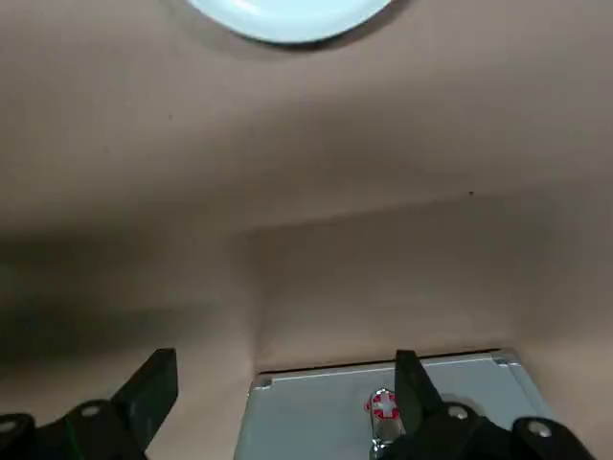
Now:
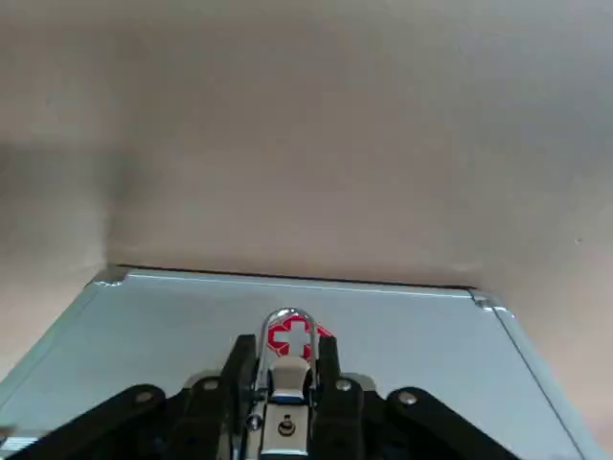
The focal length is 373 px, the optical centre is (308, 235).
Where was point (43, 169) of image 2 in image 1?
[216, 327]
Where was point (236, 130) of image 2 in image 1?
[324, 289]
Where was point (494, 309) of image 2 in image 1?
[509, 364]
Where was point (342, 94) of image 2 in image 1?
[382, 260]
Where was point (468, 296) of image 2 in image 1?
[490, 358]
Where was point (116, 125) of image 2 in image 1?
[256, 298]
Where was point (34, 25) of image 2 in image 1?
[212, 261]
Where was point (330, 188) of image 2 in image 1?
[386, 308]
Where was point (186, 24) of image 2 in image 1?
[291, 245]
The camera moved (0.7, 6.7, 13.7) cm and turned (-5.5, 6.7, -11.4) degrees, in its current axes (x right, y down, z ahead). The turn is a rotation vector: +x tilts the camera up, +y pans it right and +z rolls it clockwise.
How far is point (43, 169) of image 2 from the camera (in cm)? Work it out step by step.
Same point in image 1: (216, 327)
Lens distortion: small
With the camera's turn undone = (216, 327) rotated by (5.5, -6.7, 11.4) degrees = (157, 268)
Disparity in x = 157 − 43 = 114 px
Pixels from centre = 157 − 308 = -151 px
Depth = (focal length × move right − pixels from centre × move ahead) / disparity = (373 × 0.7 − (-151) × 13.7) / 114 = (261.1 − (-2068.7)) / 114 = 2329.8 / 114 = 20.4 cm
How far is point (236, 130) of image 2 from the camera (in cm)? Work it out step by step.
Same point in image 1: (324, 289)
Lens distortion: small
With the camera's turn undone = (324, 289) rotated by (5.5, -6.7, 11.4) degrees = (273, 251)
Disparity in y = 251 − 130 = 121 px
Pixels from centre = 251 − 235 = 16 px
Depth = (focal length × move down − pixels from centre × move ahead) / disparity = (373 × 6.7 − 16 × 13.7) / 121 = (2499.1 − 219.2) / 121 = 2279.9 / 121 = 18.8 cm
